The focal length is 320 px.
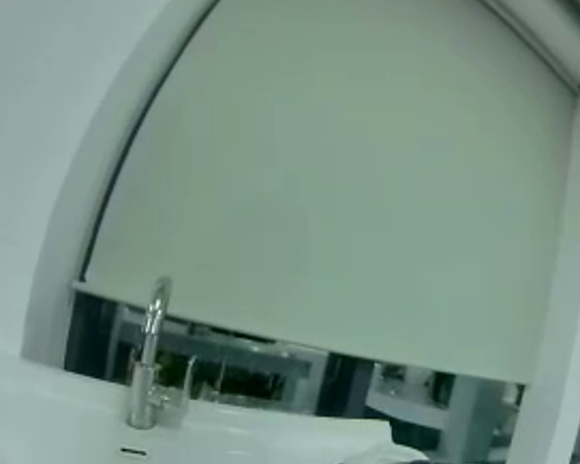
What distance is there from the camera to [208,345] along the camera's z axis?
4.411ft

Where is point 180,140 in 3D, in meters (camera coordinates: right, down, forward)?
(-0.268, -0.222, 0.841)

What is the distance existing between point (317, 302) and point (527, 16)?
160.5 cm

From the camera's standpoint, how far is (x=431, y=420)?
1.38 m

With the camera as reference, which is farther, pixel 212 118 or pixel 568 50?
pixel 568 50

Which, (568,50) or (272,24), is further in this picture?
(568,50)

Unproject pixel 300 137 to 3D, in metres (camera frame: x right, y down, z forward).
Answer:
(0.021, -0.250, 0.900)

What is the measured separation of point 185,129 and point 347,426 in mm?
791

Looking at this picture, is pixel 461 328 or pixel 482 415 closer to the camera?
pixel 461 328

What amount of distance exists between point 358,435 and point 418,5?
140.4 cm

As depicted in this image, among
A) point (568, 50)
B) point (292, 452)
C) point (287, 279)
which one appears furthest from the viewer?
point (568, 50)

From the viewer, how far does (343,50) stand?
0.97m

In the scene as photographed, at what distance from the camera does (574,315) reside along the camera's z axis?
2.968ft

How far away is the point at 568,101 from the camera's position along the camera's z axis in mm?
1234

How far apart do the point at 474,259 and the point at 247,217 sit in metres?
0.73

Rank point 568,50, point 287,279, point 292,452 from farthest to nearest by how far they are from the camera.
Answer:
point 568,50
point 287,279
point 292,452

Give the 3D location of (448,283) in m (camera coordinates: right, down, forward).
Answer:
(0.491, 0.153, 0.930)

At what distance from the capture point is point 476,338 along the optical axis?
0.93 m

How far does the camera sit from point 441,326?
0.91 metres

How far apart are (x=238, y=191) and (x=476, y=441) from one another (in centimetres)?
151.8

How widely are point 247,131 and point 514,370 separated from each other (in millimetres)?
1219

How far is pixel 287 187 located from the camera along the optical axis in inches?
34.44

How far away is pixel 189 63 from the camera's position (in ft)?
2.86
